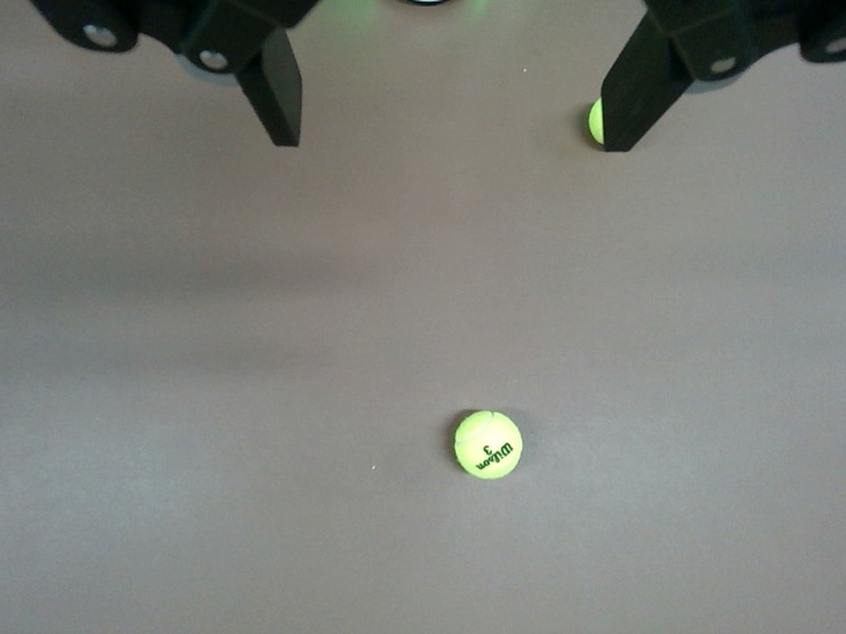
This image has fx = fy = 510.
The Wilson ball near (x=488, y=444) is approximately 7 cm in width.
